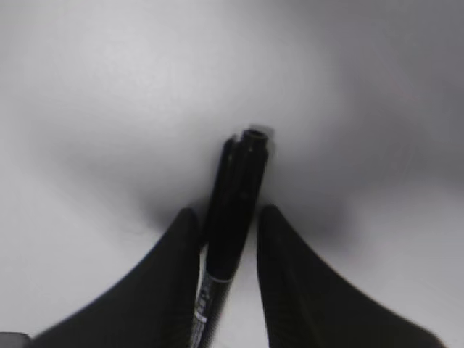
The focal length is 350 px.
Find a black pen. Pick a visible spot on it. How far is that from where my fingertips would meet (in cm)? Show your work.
Where the fingertips would meet: pixel (229, 235), depth ~ 12.1 cm
Black pen: pixel (241, 172), depth ~ 10.1 cm
Forward = object depth - fingertip depth = 10.1 - 12.1 = -2.0 cm
Right of the fingertips ~ 0.3 cm
Down from the fingertips ~ -2.2 cm
Distance = sqrt(forward**2 + right**2 + down**2) = sqrt((-2.0)**2 + 0.3**2 + (-2.2)**2) = 3.0 cm
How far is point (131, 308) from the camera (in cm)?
6.6
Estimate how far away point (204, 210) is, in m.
0.116
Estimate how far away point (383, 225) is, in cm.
11.6
